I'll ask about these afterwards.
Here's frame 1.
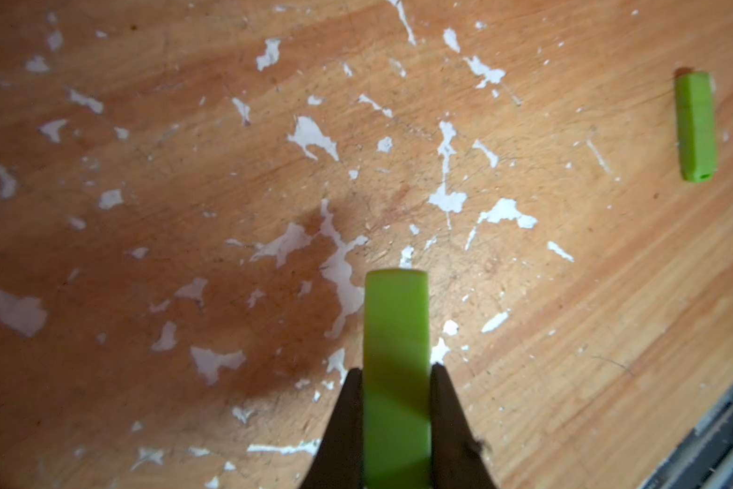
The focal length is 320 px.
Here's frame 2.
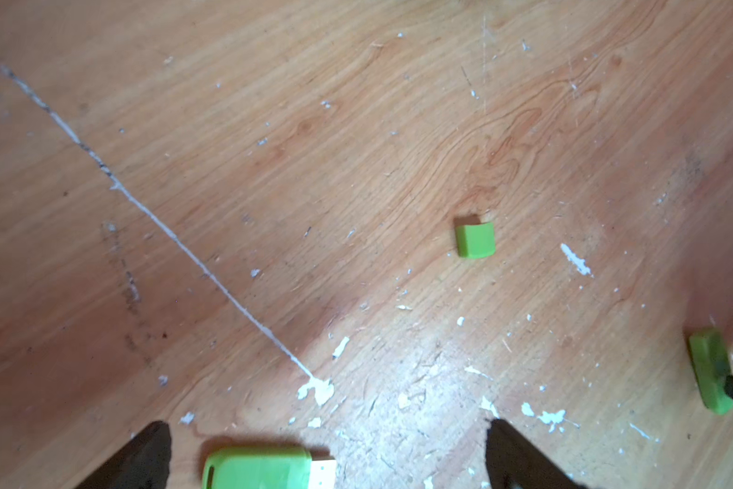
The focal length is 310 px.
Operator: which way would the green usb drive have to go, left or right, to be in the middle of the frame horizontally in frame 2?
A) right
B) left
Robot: A)
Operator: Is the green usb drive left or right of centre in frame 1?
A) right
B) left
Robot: A)
